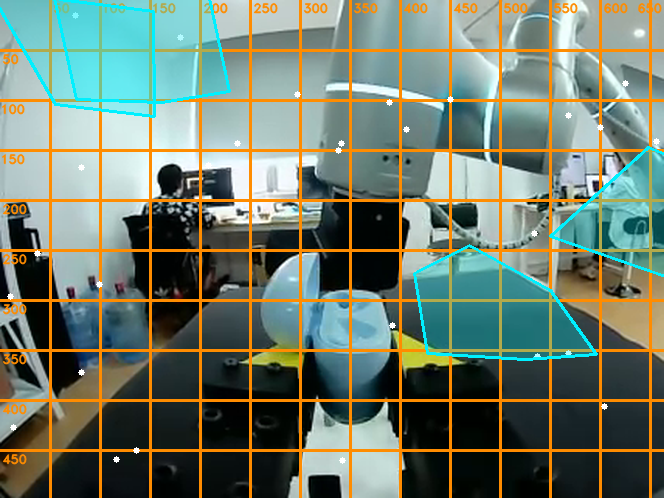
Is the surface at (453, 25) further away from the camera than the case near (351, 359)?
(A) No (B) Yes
(B)
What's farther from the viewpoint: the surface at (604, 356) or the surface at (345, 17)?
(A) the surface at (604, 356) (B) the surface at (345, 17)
(A)
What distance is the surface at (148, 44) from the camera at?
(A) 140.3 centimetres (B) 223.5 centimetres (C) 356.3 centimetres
(B)
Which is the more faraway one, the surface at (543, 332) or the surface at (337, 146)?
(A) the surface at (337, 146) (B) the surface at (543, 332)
(B)
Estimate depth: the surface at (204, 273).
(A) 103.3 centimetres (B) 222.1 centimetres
(B)
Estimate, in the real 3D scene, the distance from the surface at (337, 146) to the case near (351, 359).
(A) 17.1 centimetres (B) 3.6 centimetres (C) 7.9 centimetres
(A)
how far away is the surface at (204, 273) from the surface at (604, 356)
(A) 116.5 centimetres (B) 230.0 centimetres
(B)
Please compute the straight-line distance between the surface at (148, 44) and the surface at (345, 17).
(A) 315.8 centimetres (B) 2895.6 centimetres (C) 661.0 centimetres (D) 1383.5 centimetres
(A)
